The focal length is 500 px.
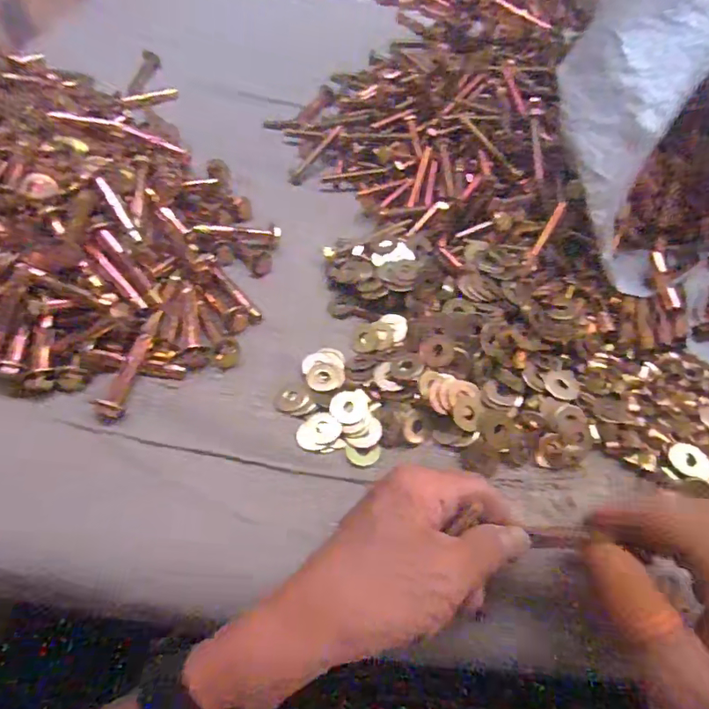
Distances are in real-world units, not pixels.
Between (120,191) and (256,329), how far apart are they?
13.8 cm

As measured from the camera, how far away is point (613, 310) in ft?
1.137

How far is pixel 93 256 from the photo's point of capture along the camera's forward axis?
1.052 ft

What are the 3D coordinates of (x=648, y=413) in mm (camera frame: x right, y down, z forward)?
(181, 37, 307)

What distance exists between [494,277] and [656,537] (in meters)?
0.180

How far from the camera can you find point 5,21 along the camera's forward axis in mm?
519

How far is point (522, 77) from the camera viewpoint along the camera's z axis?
448mm

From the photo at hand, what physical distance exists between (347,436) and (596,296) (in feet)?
0.667

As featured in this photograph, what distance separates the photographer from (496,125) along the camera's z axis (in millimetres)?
384

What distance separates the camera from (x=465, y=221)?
374 millimetres

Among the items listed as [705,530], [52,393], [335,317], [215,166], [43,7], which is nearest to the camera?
[705,530]

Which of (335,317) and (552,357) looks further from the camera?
(335,317)

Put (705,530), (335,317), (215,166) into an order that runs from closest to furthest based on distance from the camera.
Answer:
(705,530) < (335,317) < (215,166)

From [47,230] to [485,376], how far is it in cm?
28.8

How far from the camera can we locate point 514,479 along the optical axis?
0.294 metres

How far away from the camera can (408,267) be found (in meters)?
0.349

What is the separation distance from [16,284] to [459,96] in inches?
14.21

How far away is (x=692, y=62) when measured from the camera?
0.975 feet

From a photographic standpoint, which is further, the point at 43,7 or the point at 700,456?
the point at 43,7

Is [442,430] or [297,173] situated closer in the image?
[442,430]

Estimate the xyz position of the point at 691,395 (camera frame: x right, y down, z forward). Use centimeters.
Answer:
(21.5, 2.6, 31.7)

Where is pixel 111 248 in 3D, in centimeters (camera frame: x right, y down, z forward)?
(-15.8, -6.9, 32.3)

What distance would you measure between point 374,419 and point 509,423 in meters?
0.082
